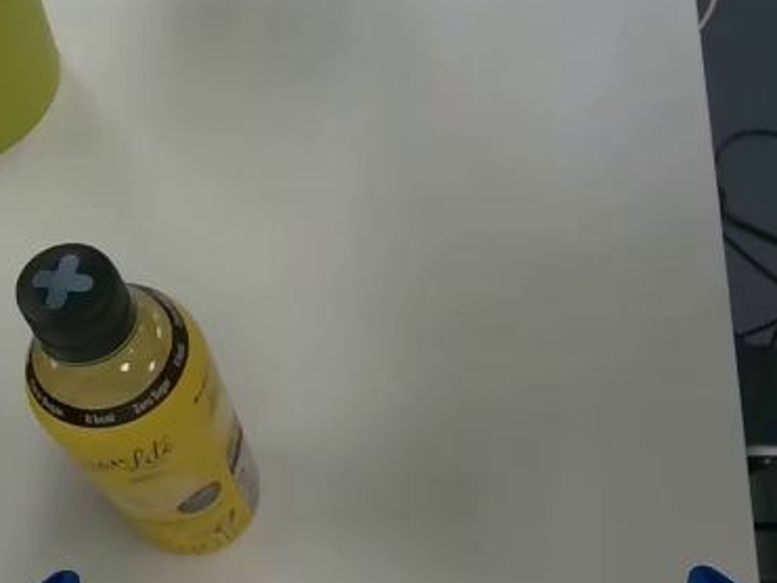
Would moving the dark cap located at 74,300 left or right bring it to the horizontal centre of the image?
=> Right
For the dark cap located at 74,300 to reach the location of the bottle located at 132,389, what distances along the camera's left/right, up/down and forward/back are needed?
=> 0.8 cm to the right, 2.7 cm down, 2.9 cm forward
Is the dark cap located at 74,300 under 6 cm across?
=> Yes
